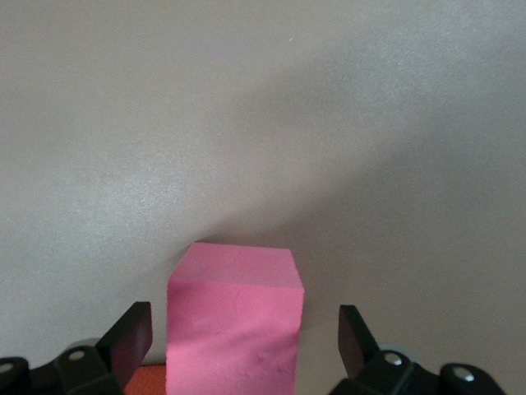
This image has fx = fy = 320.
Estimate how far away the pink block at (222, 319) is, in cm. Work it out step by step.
Real size ≈ 5.8 cm
Edges: (168, 318), (300, 321)
Apparent size = √((300 − 168)² + (321 − 318)²) = 132 px
Depth = focal length × real size / apparent size = 320 × 5.8 / 132 = 14.1 cm
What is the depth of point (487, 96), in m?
0.185
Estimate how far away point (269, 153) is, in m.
0.188
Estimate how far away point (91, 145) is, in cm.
18.6
